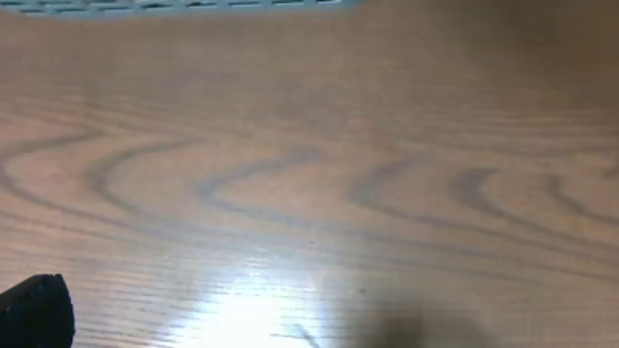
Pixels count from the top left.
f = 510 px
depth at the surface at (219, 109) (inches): 18.7
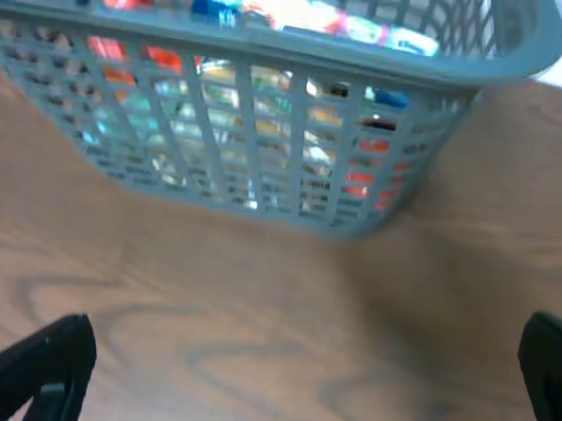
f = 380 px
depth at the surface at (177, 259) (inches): 17.0
